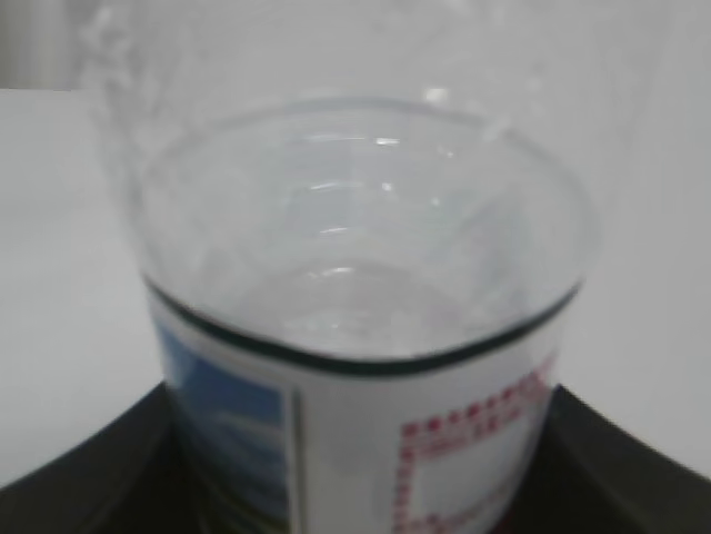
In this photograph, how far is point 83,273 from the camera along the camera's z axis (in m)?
0.491

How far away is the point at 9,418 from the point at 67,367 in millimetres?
53

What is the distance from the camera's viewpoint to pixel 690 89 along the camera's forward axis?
34.0 centimetres

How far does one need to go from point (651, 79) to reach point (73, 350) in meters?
0.461

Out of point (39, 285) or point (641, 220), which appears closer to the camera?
point (641, 220)

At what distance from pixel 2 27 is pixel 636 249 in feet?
2.649

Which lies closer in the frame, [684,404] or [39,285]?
[684,404]

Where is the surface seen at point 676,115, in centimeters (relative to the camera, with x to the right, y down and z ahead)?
(20.1, -8.3, 34.7)

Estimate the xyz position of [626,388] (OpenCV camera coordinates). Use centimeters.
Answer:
(19.1, 10.1, 39.2)

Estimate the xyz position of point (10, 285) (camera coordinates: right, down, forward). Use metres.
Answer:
(-0.295, 0.033, 0.466)

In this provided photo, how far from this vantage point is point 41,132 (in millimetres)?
637

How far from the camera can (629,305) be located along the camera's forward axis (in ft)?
1.256

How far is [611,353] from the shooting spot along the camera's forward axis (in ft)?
1.295

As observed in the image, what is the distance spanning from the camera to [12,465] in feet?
1.156

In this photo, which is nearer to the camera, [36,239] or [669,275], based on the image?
[669,275]

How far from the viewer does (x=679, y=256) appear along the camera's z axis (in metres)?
0.356

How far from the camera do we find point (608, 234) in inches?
14.96

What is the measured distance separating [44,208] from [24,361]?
184 millimetres

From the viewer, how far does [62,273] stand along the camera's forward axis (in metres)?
0.487

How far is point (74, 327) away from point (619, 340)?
1.379 feet

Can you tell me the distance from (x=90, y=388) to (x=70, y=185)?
10.22 inches
